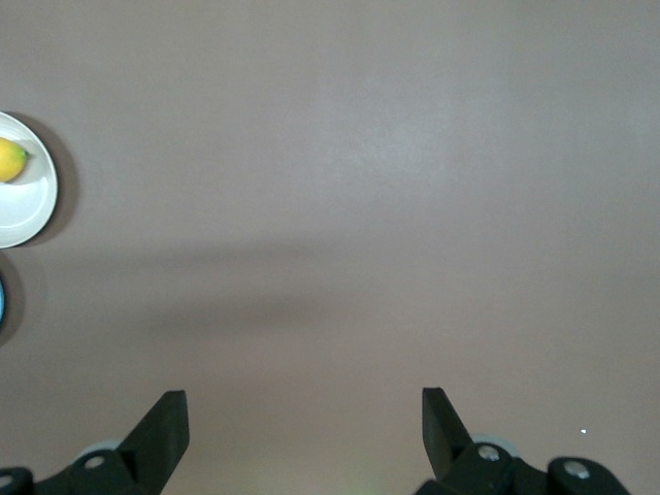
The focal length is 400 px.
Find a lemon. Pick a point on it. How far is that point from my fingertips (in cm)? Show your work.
Where the fingertips would meet: pixel (306, 394), depth ≈ 16.4 cm
Lemon: pixel (8, 159), depth ≈ 53.8 cm
Forward = object depth - fingertip depth = 53.8 - 16.4 = 37.4 cm
Right of the fingertips ≈ -43.0 cm
Down from the fingertips ≈ -18.2 cm
Straight-line distance = √(forward² + right² + down²) = √(37.4² + (-43.0)² + (-18.2)²) = 59.8 cm
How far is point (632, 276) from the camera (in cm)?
62.0
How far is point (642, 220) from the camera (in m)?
0.60
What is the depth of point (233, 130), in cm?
57.2
